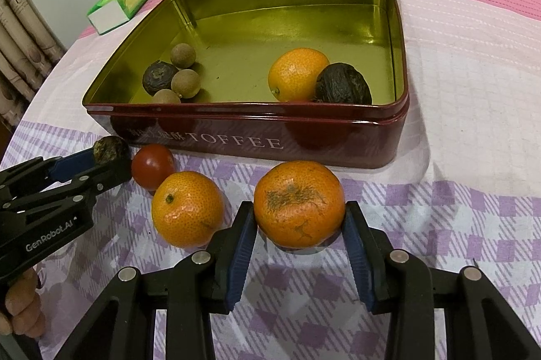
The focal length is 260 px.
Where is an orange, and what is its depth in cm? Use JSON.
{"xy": [299, 204], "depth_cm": 10.3}
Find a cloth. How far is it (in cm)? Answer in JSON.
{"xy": [234, 181], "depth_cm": 15.0}
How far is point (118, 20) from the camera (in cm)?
35.4
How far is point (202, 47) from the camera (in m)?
0.234
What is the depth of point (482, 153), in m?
0.129
